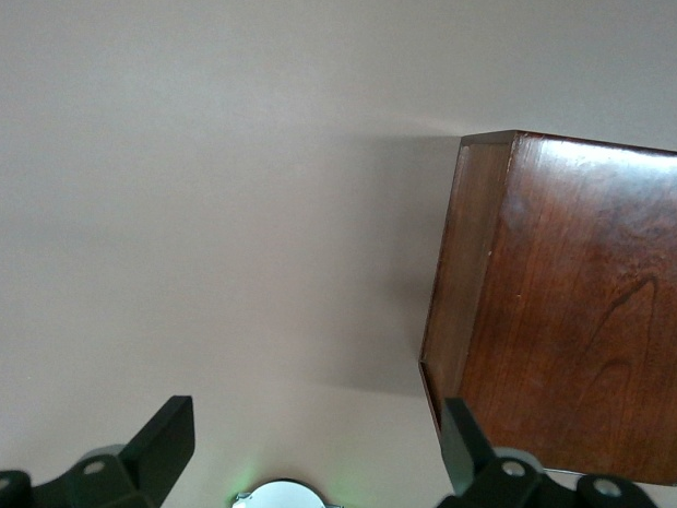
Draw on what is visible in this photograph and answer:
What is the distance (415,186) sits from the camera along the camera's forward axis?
0.593m

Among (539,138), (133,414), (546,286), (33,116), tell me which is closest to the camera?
(539,138)

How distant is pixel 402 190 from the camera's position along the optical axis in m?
0.596

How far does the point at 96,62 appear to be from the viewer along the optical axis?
57.6 cm

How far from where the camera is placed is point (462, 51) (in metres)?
0.551

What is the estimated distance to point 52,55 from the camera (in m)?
0.576

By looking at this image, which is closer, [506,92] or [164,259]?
[506,92]

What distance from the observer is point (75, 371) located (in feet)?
2.261

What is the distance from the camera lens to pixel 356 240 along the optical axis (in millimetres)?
616

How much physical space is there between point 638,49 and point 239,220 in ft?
1.892

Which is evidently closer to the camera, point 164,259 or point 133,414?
point 164,259

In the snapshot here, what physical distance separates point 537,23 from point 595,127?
0.513 feet

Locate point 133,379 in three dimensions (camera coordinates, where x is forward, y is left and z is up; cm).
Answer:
(68.8, 33.4, -20.5)

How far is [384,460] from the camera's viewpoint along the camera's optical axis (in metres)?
0.702

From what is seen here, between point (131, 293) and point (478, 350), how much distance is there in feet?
1.693

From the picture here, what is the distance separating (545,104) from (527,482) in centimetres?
57.3

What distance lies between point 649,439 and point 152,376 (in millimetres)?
678

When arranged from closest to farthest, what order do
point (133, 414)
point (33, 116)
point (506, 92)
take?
point (506, 92) < point (33, 116) < point (133, 414)

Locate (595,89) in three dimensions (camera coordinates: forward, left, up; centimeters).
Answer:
(55.3, -34.0, 21.8)

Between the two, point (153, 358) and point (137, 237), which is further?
point (153, 358)

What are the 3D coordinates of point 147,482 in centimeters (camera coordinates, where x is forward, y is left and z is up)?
(11.6, 5.3, -6.3)

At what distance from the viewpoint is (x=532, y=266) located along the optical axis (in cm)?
39.9

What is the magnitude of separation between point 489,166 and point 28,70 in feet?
2.027
